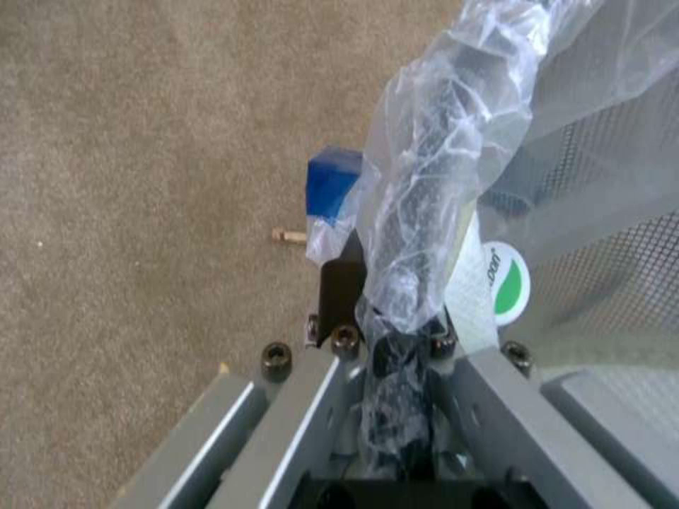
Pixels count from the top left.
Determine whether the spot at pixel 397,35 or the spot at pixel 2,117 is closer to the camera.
That would be the spot at pixel 2,117.
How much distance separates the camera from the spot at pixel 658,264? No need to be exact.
19 cm or so.
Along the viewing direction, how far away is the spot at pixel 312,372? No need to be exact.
Depth: 9 cm.
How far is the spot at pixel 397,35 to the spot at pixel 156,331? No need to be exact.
Best guess: 62 cm.
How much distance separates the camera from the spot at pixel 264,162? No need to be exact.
54 cm.
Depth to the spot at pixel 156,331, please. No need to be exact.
Roughly 42 cm.
